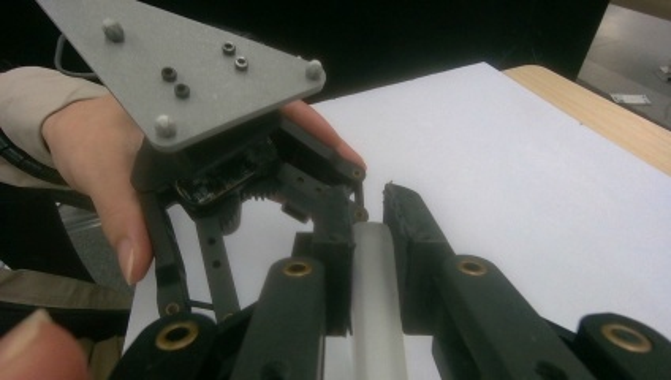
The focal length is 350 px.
point (565, 53)/point (545, 298) farther from lens: point (565, 53)
point (622, 70) depth (centimeters): 172
greater camera distance (point (304, 160), point (546, 108)): point (546, 108)
range to point (500, 171) (centimeters): 35
depth at point (268, 209) (centimeters): 35
